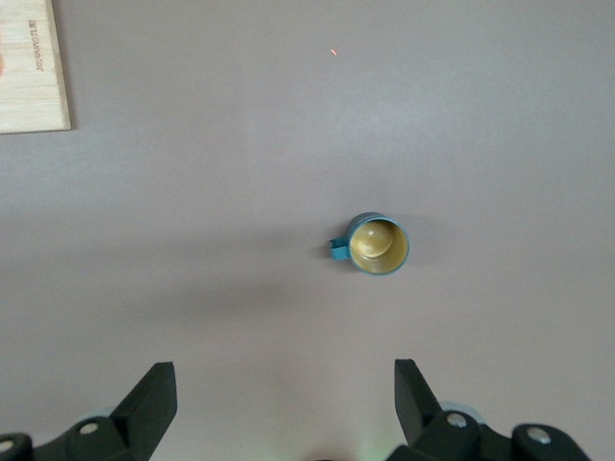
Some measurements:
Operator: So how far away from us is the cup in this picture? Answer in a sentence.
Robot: The cup appears at a camera distance of 58.2 centimetres.
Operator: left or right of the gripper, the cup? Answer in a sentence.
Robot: From the hand's current position, the cup is to the right.
